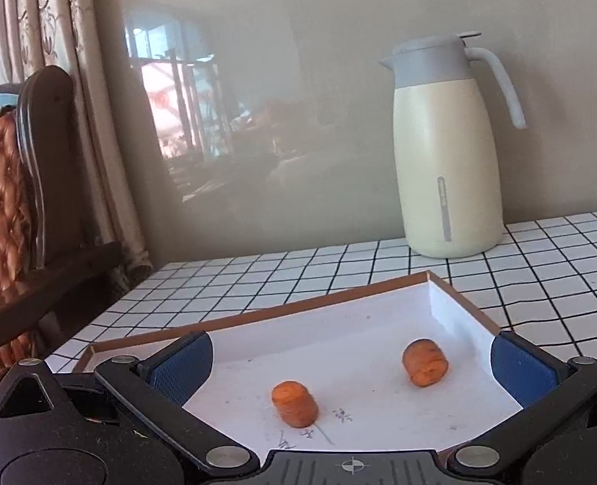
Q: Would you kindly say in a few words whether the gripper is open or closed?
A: The gripper is open.
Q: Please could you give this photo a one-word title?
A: Tabletop
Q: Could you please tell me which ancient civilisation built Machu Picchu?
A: Machu Picchu was built by the Inca civilisation.
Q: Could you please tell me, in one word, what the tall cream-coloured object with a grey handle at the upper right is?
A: Jug
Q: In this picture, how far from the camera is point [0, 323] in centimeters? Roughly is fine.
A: 45
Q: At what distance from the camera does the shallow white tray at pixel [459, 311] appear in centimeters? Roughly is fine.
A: 32
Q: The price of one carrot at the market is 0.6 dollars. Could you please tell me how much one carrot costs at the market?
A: One carrot costs 0.6 dollars.
